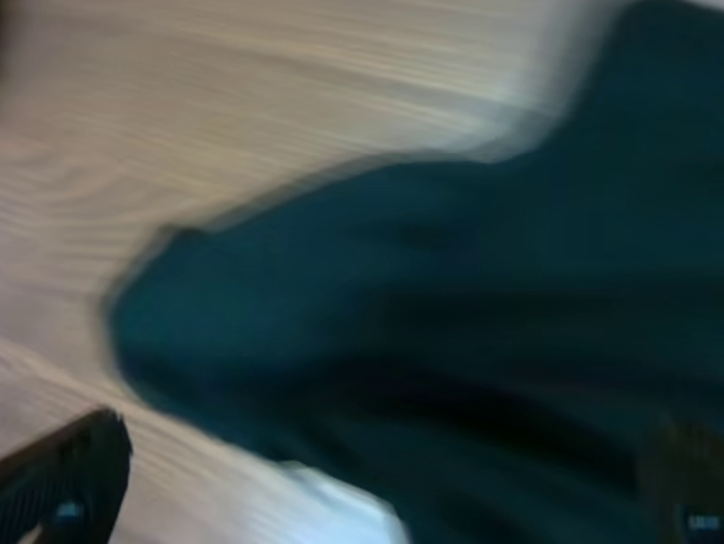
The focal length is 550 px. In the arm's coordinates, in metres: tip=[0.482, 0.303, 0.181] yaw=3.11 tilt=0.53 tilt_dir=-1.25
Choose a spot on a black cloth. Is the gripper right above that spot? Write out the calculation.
Black cloth: at (438, 332)
Spot straight below the gripper: (458, 332)
Error right in the picture: about -0.010 m
Error up in the picture: about 0.000 m
Picture right, in the arm's axes = (cos(yaw), sin(yaw)) = (cos(3.11), sin(3.11)) = (-1.000, 0.032)
Picture up, in the arm's axes = (-sin(yaw), cos(yaw)) = (-0.032, -1.000)
Move = error right * picture right + error up * picture up = -0.010 * (-1.000, 0.032) + 0.000 * (-0.032, -1.000) = (0.010, 0.000) m
Goal = tip + move = (0.482, 0.303) + (0.010, 0.000) = (0.492, 0.303) m
Length of the move = sqrt(0.010^2 + 0.000^2) = 0.010 m
Lined up (within 0.02 m)? 0.010 < 0.02, so yes
